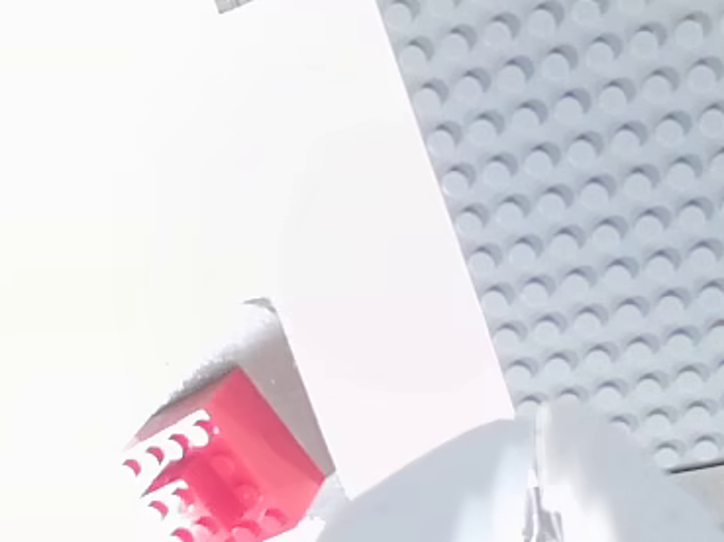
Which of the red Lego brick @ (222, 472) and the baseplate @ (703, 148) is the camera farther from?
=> red Lego brick
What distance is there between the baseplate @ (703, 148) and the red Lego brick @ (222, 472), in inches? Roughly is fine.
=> 5
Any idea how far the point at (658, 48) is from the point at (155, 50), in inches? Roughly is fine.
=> 4
